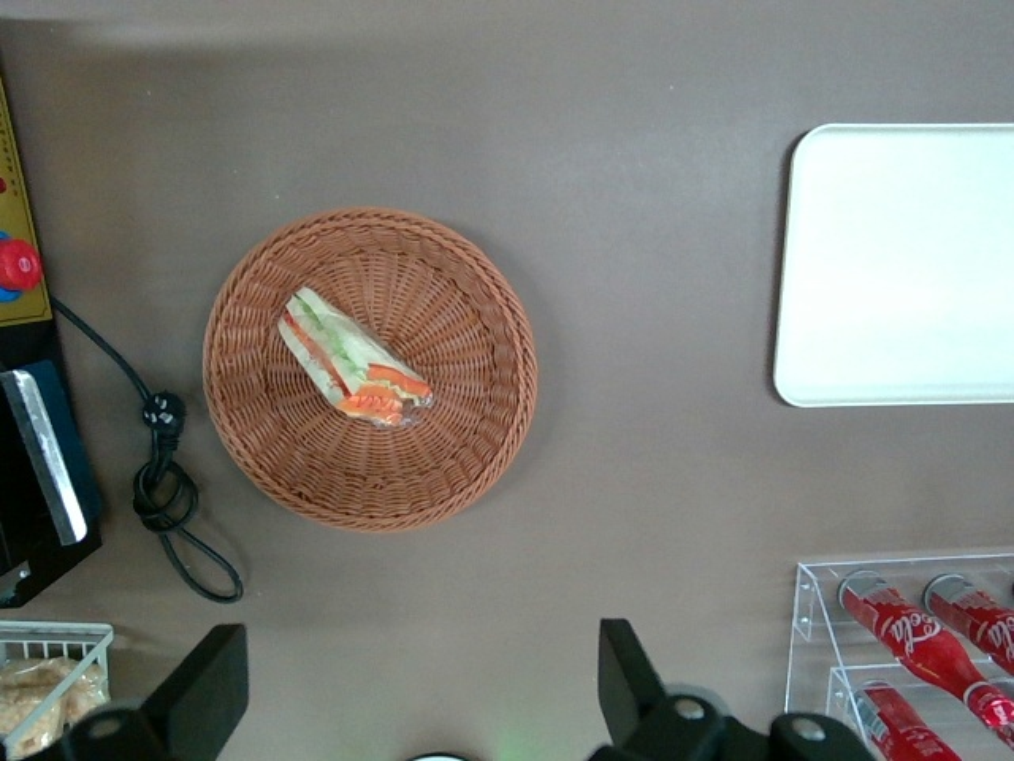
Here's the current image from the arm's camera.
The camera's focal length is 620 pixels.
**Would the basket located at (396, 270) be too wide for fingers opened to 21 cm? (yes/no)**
Yes.

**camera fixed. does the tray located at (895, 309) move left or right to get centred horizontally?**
left

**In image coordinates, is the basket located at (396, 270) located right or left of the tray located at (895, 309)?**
left

